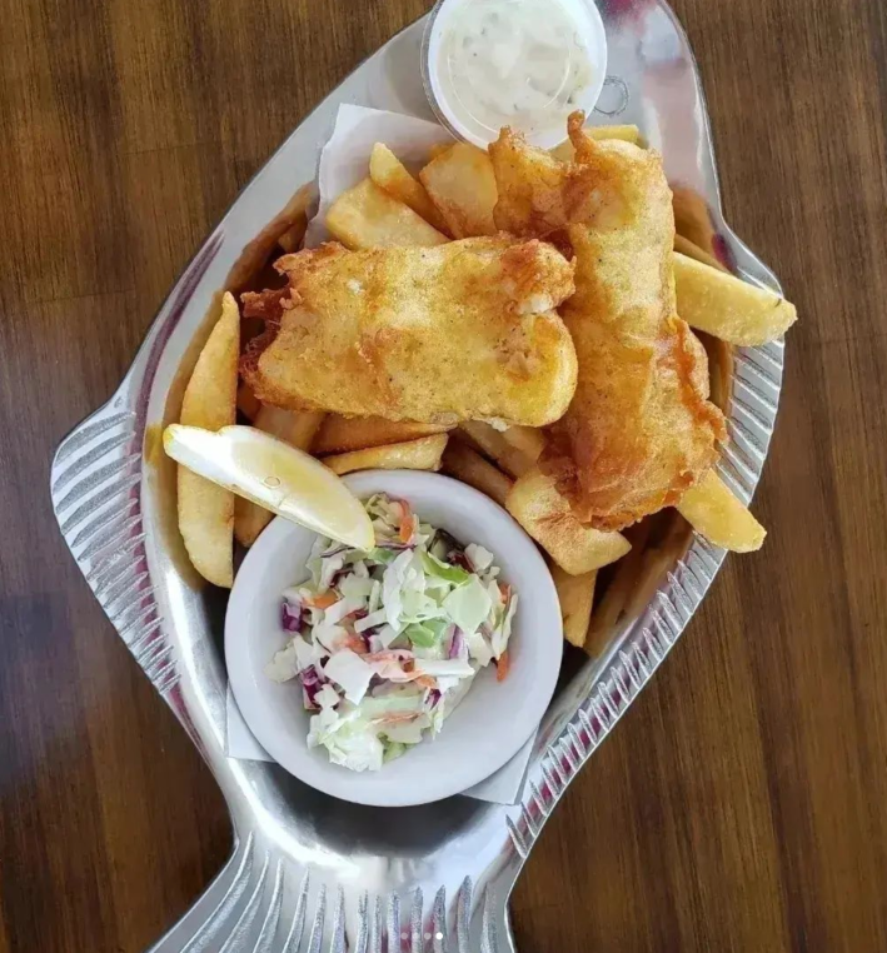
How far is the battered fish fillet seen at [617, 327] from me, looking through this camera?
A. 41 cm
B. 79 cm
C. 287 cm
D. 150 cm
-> A.
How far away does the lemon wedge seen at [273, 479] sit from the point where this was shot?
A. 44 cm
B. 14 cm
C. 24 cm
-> A.
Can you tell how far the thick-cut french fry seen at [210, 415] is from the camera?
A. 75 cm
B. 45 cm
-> B.
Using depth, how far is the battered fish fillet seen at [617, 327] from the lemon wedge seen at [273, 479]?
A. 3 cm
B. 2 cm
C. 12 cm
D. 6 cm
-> C.
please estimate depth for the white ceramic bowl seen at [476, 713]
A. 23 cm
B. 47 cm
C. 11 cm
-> B.
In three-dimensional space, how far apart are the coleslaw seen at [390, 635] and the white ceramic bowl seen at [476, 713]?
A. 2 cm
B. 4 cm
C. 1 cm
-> B.
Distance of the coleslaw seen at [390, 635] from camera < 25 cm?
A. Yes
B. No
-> B.
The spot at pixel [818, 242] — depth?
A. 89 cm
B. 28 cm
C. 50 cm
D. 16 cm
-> C.
